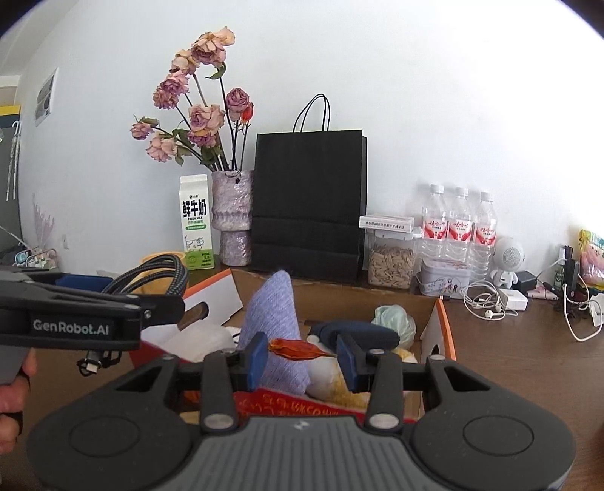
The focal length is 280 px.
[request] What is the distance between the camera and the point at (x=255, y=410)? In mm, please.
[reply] 207 mm.
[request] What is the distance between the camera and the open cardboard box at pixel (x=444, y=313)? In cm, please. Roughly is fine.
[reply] 30 cm.
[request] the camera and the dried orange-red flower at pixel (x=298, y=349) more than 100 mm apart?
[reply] Yes.
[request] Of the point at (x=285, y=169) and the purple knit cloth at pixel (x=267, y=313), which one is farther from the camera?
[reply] The point at (x=285, y=169).
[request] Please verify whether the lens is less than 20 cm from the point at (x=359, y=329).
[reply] No.
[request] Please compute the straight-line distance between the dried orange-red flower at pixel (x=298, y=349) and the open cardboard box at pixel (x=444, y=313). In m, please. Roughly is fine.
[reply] 0.23 m.
